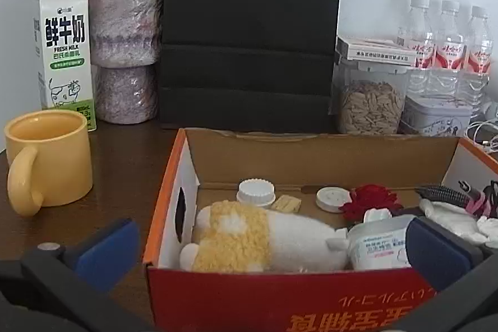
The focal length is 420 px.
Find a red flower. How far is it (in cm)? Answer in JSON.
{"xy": [368, 200], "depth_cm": 39.3}
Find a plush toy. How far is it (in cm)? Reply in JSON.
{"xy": [257, 236], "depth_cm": 29.7}
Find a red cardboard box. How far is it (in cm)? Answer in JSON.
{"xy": [275, 296], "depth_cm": 23.5}
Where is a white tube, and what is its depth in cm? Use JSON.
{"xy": [380, 245], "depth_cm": 30.0}
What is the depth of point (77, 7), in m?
0.521
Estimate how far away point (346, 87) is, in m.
0.632
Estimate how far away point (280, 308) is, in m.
0.240
